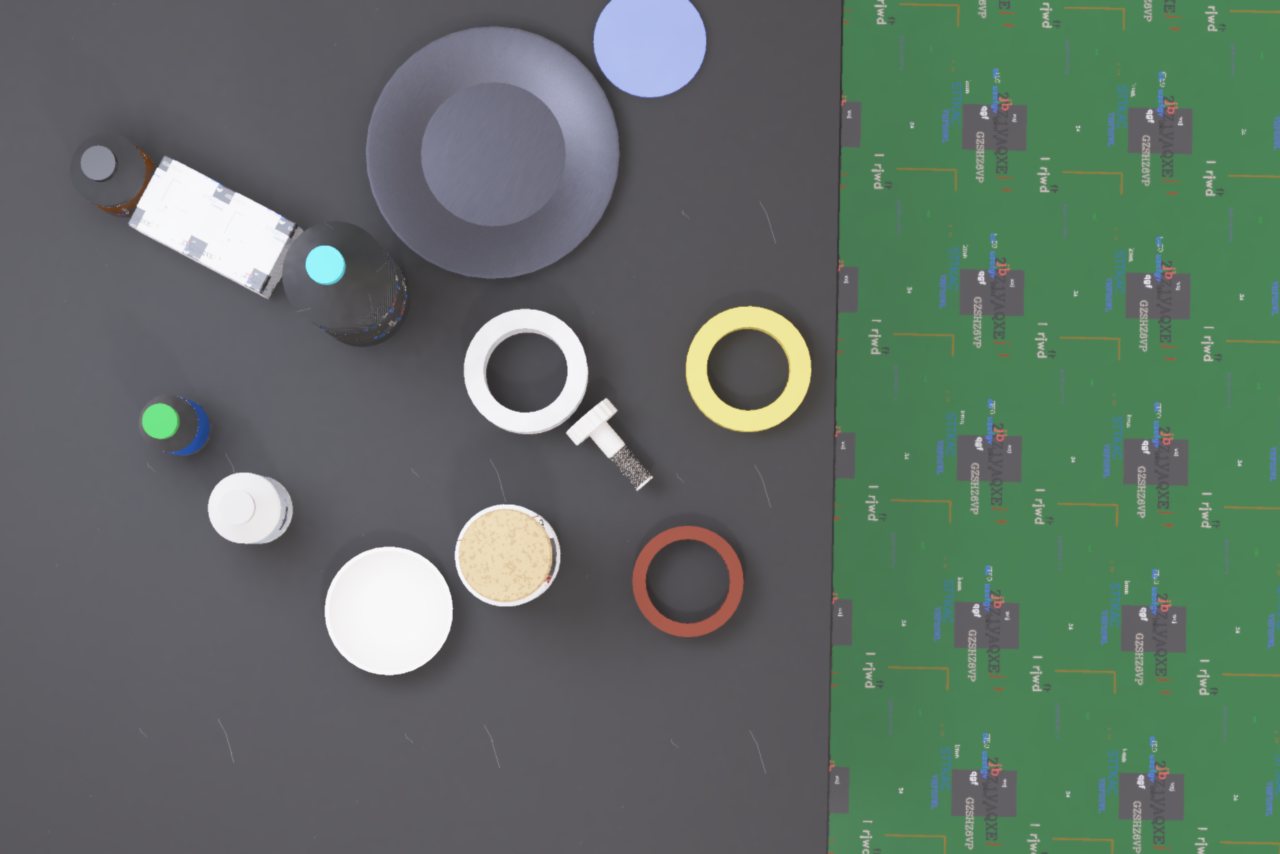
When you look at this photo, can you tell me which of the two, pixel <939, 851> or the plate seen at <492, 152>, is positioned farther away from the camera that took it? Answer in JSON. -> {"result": "pixel <939, 851>"}
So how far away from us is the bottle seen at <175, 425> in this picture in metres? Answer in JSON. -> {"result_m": 2.49}
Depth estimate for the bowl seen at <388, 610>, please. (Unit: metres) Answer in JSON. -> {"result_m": 2.61}
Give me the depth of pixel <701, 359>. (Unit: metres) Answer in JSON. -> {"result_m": 2.60}
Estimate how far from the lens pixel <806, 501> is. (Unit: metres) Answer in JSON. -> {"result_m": 2.62}
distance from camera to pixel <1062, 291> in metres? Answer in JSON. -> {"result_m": 3.57}
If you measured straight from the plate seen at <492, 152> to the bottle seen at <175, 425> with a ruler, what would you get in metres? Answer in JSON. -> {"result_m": 0.39}
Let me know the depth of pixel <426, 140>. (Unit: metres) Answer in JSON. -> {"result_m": 2.63}
